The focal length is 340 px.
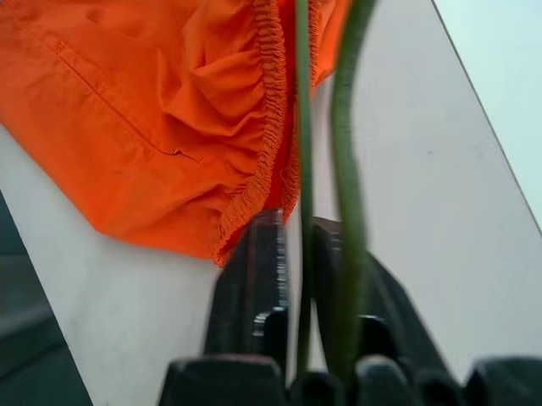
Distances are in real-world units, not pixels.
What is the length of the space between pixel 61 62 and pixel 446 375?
25.0 centimetres

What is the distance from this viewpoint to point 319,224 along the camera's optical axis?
0.280 ft

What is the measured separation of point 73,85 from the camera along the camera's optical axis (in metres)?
0.21

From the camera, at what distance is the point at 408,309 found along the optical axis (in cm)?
6.7

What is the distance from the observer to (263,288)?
6.4 centimetres

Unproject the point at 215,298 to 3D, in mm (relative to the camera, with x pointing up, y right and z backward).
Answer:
(-18, -10, -64)

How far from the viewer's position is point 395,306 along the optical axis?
67 millimetres

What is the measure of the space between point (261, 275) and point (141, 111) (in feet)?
0.53

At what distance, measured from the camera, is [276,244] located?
0.07 meters

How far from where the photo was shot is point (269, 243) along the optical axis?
0.247 feet

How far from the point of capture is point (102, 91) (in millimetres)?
207

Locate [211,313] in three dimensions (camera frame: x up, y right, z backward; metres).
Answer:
(-0.021, -0.010, -0.062)

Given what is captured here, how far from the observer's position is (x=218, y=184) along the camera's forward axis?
0.531 feet

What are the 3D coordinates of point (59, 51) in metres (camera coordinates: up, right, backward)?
(0.096, -0.131, -0.210)
